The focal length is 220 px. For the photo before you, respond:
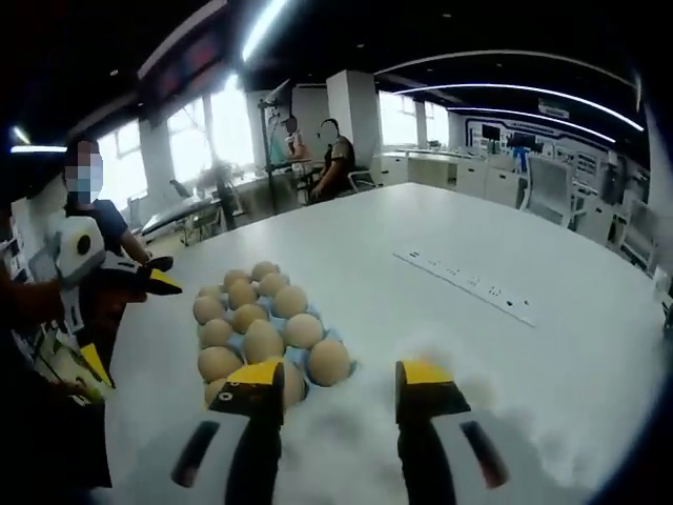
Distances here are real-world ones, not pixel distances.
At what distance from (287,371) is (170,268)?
0.513 m

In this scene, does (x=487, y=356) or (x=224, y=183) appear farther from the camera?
(x=224, y=183)

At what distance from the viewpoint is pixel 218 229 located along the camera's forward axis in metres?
2.013

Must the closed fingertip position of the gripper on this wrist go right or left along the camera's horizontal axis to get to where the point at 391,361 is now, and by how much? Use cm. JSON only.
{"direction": "right", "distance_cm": 3.6}

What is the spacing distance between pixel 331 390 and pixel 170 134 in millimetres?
4733

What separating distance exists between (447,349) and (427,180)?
3404mm

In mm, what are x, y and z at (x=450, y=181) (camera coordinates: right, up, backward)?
(1932, 1378, -3344)

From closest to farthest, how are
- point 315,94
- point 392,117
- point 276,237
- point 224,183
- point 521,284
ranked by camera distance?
point 521,284
point 276,237
point 224,183
point 315,94
point 392,117

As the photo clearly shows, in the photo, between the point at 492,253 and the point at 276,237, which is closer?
the point at 492,253

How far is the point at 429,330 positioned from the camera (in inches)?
8.20

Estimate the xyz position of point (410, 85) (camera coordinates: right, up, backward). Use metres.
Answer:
(1.785, 4.395, -4.073)

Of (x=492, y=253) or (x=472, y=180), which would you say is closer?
(x=492, y=253)

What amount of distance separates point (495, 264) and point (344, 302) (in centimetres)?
29.6

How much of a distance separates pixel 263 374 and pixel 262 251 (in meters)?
0.422

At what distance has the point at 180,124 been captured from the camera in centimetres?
274.8

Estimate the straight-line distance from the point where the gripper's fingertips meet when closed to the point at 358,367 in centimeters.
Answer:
6.8

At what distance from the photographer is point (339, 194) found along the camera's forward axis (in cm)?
211.9

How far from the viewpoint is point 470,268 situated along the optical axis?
347mm

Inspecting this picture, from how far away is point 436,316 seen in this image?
10.40 inches

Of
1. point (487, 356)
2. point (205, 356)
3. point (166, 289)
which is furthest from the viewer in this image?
point (166, 289)

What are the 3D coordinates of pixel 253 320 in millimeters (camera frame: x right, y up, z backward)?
(-90, -63, -216)

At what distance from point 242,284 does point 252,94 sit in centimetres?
489.6

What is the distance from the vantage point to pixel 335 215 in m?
0.659

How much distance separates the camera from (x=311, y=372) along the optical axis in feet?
0.576

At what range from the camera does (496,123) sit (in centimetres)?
417.4

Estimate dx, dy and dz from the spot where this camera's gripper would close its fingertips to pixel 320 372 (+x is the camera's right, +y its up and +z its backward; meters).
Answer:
(-0.028, -0.041, -0.046)

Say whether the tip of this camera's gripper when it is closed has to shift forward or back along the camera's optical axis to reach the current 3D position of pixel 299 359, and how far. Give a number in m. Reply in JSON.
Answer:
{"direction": "forward", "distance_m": 0.060}
